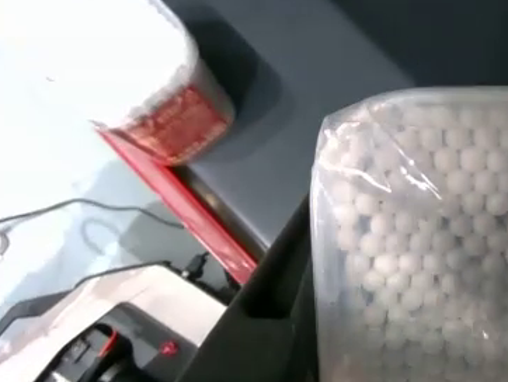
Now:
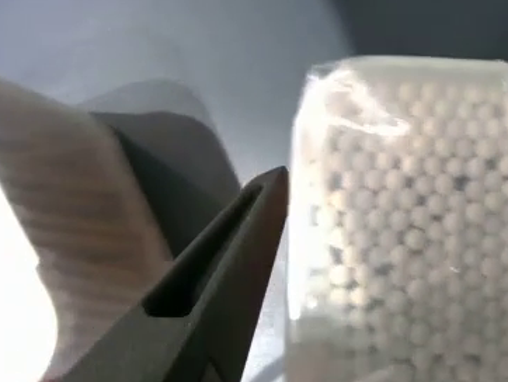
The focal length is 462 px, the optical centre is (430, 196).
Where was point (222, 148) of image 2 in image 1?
[233, 34]
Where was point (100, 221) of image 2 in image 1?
hidden
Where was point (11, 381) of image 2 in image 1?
[183, 62]
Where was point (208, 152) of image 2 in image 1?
[226, 38]
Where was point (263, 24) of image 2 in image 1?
out of view
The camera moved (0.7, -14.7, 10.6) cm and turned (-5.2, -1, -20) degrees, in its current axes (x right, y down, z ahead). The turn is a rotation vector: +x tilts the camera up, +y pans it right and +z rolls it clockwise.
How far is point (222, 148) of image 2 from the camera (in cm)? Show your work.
In image 1: (233, 34)
Lens distortion: small
Corrected for the turn = (233, 34) rotated by (5.2, 1, 20) degrees = (311, -72)
Disparity in y = -72 - 148 = -220 px
Pixels from centre = -72 - 196 = -268 px
Depth = (focal length * move down - pixels from centre * move ahead) / disparity = (462 * (-14.7) - (-268) * 10.6) / (-220) = (-6791.4 - (-2840.8)) / (-220) = -3950.6 / (-220) = 18.0 cm
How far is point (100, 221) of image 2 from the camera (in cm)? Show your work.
In image 1: hidden, so can't triangulate
Estimated depth: about 12.9 cm
